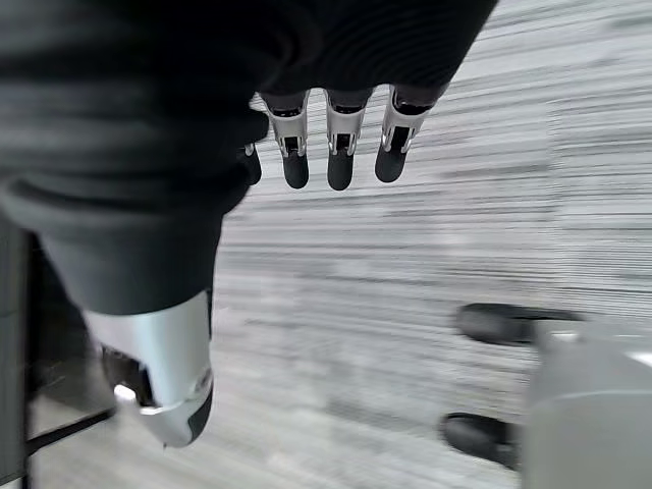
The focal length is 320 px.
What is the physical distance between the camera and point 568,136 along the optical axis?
499 millimetres

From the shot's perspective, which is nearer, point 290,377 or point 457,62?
point 457,62

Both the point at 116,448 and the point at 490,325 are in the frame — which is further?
the point at 116,448

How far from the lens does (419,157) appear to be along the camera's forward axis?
581 millimetres

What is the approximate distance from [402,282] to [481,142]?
272 mm

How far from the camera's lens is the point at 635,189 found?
466 millimetres

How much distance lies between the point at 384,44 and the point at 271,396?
71.5 cm

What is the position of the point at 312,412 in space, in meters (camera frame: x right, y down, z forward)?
(0.004, 0.307, 0.652)

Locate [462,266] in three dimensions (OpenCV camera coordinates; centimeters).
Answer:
(26.0, 1.0, 55.0)

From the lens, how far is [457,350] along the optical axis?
54.9 centimetres

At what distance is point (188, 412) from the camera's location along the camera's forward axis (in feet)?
0.27

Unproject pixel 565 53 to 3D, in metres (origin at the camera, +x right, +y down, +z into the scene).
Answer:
(0.404, -0.327, 0.502)

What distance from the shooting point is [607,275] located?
1.563ft

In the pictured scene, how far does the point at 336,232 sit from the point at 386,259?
0.369 feet

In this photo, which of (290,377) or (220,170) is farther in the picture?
(290,377)

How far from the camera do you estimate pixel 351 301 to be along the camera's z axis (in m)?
0.62

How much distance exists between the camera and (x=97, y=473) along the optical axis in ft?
3.08

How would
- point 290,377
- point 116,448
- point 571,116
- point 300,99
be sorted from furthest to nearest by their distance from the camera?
point 116,448 > point 290,377 > point 571,116 > point 300,99

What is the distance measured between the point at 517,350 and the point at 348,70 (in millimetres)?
576

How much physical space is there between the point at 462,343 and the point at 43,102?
1.980 feet

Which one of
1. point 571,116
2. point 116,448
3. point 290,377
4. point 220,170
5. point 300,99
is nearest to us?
point 220,170

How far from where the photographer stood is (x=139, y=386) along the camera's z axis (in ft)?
0.23
